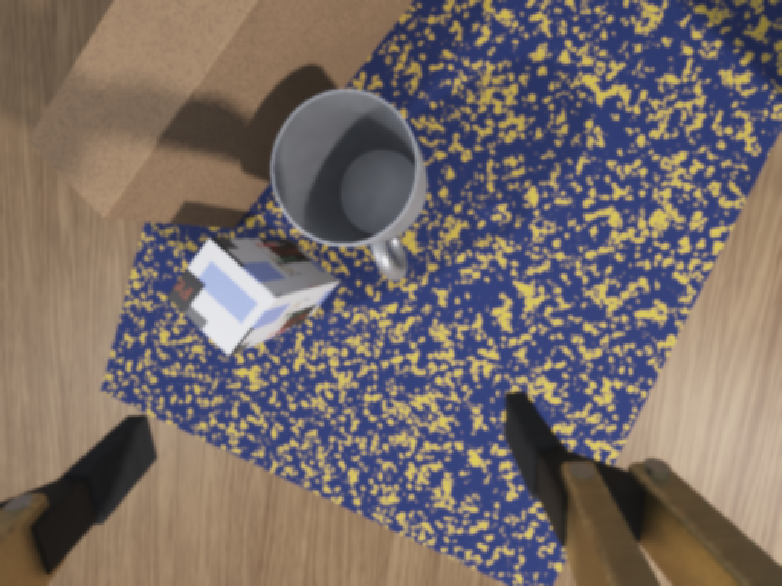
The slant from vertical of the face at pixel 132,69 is 90°.
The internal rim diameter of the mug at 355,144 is 8.3 centimeters.
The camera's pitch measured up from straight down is 12°.
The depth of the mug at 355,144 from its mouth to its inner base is 10.5 centimeters.
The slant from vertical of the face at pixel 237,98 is 0°.
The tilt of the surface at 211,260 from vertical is 90°.
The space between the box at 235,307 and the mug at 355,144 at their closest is 3.5 centimeters.
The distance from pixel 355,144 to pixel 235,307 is 15.5 centimeters.
